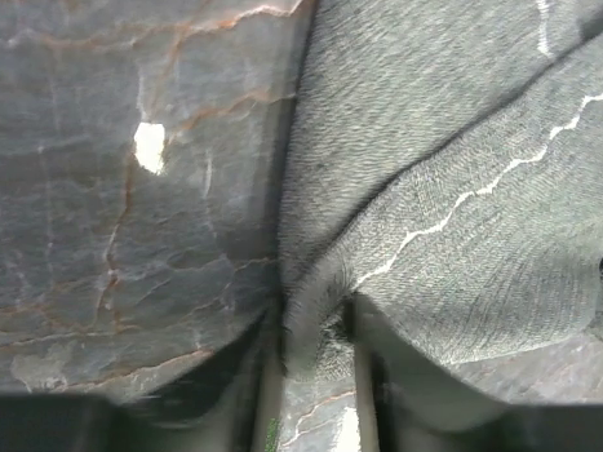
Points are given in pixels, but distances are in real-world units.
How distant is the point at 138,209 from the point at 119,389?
0.158 ft

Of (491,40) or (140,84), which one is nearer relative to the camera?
(140,84)

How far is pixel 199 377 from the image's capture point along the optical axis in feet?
0.287

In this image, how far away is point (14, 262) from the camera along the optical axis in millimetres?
109

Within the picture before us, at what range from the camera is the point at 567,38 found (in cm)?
19.1

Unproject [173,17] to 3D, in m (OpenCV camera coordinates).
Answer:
(-0.027, -0.045, 0.112)

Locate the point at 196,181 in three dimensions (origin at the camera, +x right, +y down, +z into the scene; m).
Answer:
(-0.026, -0.011, 0.126)

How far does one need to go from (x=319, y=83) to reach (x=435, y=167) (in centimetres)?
5.3

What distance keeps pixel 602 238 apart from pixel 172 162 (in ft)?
0.718

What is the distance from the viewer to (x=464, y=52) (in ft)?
0.531

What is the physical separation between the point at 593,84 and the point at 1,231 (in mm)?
215

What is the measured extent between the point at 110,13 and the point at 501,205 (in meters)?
0.147

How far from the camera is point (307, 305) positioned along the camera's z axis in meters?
0.151

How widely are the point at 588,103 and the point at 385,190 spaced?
112 millimetres

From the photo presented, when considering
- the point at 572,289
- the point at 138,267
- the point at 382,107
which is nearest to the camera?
the point at 138,267

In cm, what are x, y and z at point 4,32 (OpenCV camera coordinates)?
(-5.5, -3.6, 9.6)

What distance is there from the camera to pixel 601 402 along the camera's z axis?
1.155ft

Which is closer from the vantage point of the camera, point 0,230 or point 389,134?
point 0,230

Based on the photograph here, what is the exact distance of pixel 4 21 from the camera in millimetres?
96

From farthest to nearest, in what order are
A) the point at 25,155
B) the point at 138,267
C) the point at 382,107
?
1. the point at 382,107
2. the point at 138,267
3. the point at 25,155

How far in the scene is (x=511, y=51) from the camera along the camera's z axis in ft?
0.574

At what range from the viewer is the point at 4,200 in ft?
0.342
